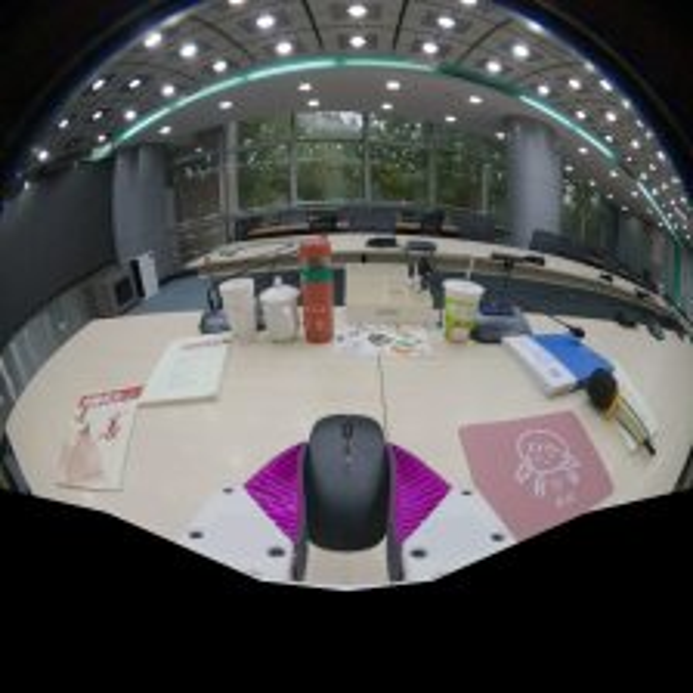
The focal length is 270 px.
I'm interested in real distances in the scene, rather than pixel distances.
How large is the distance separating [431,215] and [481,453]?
2877 mm

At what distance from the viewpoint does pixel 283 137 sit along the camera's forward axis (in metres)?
3.911

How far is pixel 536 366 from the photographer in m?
0.456

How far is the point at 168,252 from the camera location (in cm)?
443.6

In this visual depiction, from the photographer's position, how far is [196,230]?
4547 millimetres

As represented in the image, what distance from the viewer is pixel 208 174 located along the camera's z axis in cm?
400.6

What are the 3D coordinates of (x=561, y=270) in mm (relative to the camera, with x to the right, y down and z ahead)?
(1734, -605, 1594)

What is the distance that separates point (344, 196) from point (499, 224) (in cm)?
344.2

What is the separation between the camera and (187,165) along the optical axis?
12.470 feet

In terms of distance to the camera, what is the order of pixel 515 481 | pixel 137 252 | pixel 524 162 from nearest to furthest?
pixel 515 481 → pixel 524 162 → pixel 137 252

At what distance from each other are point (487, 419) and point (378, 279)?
47.0 cm

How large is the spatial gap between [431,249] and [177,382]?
1.579 meters

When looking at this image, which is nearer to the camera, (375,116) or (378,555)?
(378,555)

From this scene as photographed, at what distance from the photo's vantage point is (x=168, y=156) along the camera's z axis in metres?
3.569

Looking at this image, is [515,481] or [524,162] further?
[524,162]

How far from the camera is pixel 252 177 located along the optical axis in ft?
14.156

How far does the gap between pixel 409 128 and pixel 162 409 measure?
5.862 m

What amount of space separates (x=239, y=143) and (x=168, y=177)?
67.06 inches

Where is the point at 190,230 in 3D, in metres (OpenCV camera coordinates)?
(-3.232, -2.375, 4.524)

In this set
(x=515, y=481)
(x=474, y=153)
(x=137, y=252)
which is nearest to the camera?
(x=515, y=481)

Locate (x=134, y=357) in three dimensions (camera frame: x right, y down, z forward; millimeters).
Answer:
(-571, 32, 557)

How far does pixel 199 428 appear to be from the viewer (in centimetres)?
37.1

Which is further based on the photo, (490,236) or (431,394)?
(490,236)
